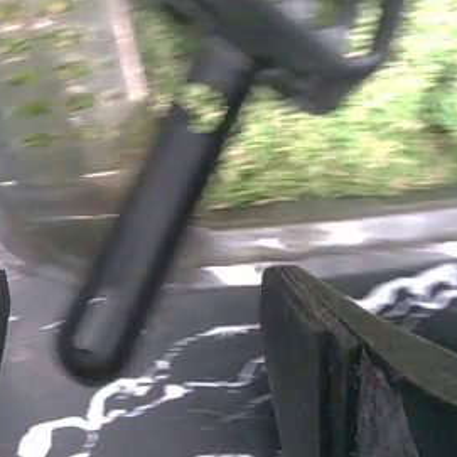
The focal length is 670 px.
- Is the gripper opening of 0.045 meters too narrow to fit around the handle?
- no
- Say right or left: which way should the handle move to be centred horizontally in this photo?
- right
